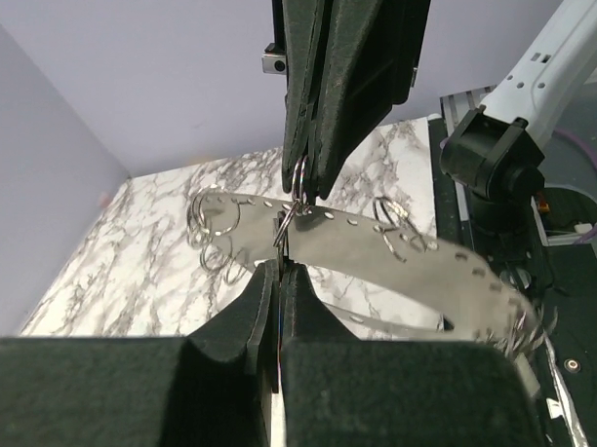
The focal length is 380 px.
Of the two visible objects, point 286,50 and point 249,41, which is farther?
point 249,41

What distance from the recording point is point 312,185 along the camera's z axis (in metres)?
0.14

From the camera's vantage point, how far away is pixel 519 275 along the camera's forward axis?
15.97 inches

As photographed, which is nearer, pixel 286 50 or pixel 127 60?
pixel 286 50

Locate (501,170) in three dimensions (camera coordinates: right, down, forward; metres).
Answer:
(0.192, -0.050, 0.357)

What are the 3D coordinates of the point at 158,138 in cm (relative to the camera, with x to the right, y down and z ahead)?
(-31.5, -19.1, 86.0)

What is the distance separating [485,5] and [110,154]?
826 millimetres

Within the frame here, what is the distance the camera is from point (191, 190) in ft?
2.58

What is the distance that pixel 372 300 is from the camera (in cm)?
45.9

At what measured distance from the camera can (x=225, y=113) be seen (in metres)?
0.78

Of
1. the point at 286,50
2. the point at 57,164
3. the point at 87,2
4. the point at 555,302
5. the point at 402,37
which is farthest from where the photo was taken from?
the point at 57,164

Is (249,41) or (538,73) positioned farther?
(249,41)

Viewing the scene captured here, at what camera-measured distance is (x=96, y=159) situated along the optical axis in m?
0.88

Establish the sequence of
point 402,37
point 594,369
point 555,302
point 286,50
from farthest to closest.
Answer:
point 555,302 > point 594,369 > point 402,37 > point 286,50

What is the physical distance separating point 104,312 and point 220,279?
0.701 feet

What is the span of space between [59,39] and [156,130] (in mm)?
233

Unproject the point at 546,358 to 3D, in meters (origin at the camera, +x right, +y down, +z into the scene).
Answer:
(0.231, 0.126, 0.350)

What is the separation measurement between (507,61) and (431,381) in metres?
0.73

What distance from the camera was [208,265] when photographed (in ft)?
2.00

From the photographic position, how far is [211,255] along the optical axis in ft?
2.03

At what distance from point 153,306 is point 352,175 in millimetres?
378

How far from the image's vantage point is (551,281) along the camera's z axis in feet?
1.28

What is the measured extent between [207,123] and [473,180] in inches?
23.20
